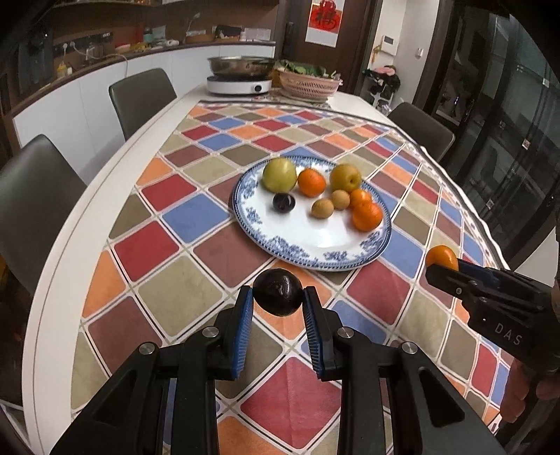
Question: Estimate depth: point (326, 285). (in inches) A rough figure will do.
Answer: I'd estimate 9in.

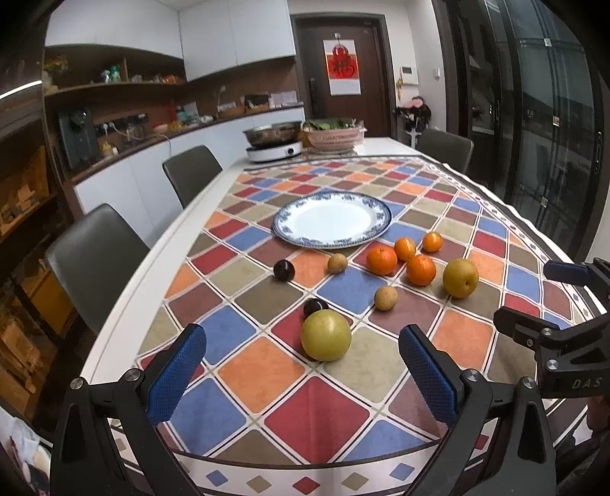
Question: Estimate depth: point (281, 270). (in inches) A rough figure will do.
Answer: I'd estimate 12in.

